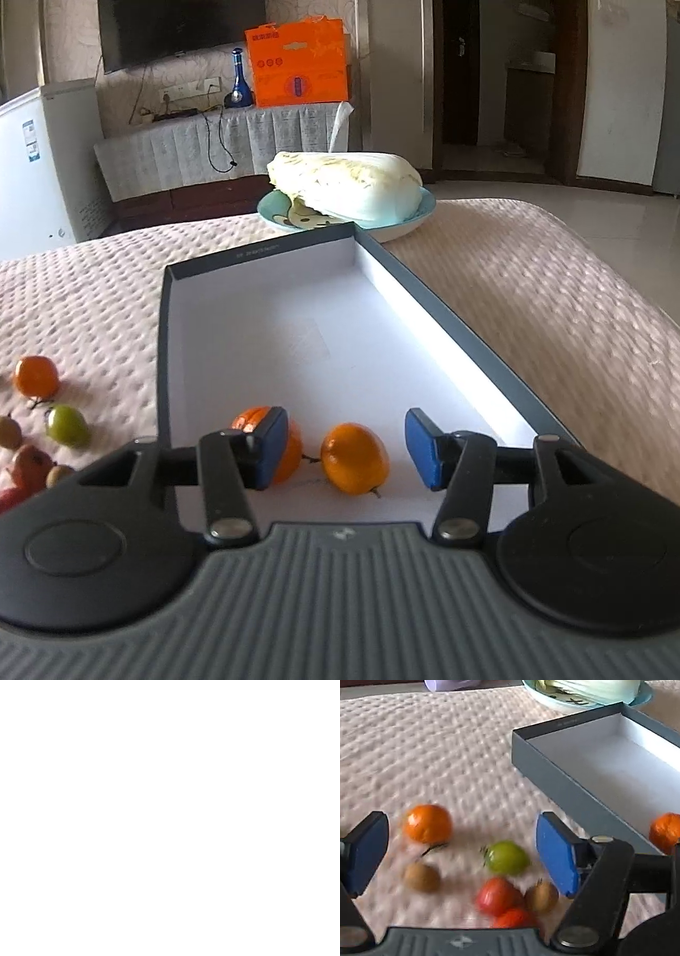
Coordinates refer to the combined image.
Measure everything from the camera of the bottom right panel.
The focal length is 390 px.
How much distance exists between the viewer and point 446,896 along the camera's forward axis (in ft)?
0.952

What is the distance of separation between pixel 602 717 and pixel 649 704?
170 millimetres

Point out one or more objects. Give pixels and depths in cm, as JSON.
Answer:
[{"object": "larger green fruit", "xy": [506, 857], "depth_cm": 29.9}, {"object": "brown fruit", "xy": [421, 877], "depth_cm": 28.0}]

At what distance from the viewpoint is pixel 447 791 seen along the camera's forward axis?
0.392 m

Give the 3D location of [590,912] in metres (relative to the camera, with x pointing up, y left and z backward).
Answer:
(-0.019, -0.016, -0.074)

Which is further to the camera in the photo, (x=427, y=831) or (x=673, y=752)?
(x=673, y=752)

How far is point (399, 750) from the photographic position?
444mm

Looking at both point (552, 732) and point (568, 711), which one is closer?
point (552, 732)

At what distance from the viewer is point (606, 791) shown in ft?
1.315

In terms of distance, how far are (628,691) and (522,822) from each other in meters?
0.290

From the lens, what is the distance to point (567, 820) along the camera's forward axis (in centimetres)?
36.6

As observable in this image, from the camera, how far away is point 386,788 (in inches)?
15.16

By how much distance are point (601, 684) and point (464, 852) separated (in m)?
0.334

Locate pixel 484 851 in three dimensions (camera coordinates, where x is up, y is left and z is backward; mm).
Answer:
(-29, 21, -332)

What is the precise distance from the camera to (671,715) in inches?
22.08

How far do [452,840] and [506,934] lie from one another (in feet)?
0.907

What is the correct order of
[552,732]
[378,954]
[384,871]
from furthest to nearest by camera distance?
[552,732]
[384,871]
[378,954]

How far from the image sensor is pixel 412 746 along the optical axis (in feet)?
1.484
